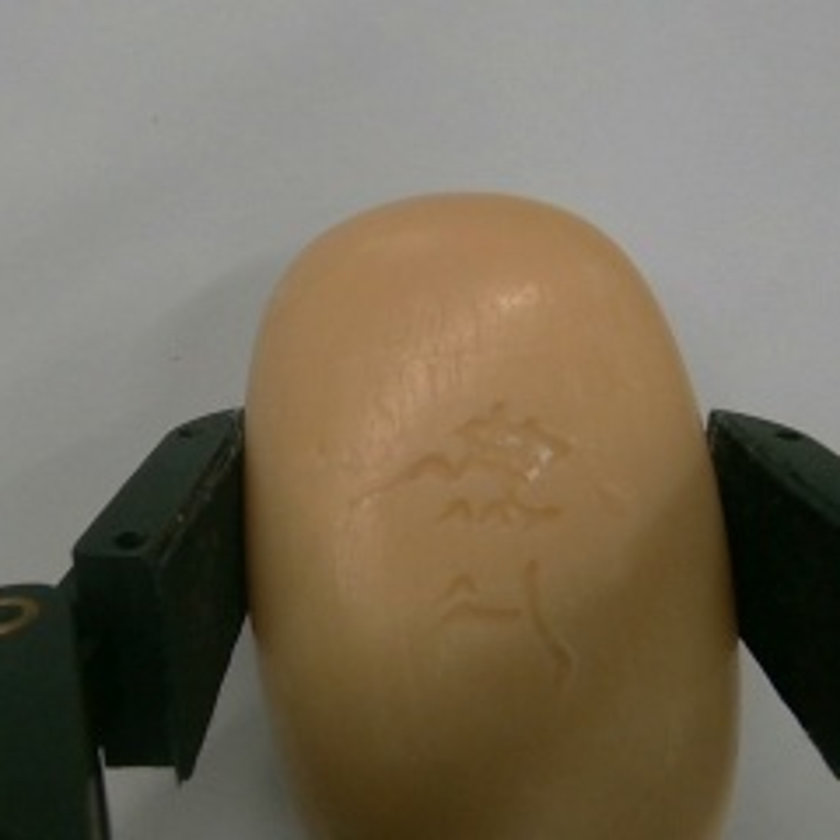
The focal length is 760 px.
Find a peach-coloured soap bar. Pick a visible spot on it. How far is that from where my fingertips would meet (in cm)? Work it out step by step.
Where the fingertips would meet: at (464, 470), depth ≈ 11.4 cm
Peach-coloured soap bar: at (495, 610), depth ≈ 7.6 cm
Ahead = object depth - fingertip depth = 7.6 - 11.4 = -3.8 cm
Right of the fingertips ≈ 0.0 cm
Down from the fingertips ≈ 1.2 cm
Total distance = sqrt(ahead^2 + right^2 + down^2) = sqrt((-3.8)^2 + 0.0^2 + 1.2^2) = 4.0 cm
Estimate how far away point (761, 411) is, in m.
0.136
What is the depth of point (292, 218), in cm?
14.4
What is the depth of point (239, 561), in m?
0.089
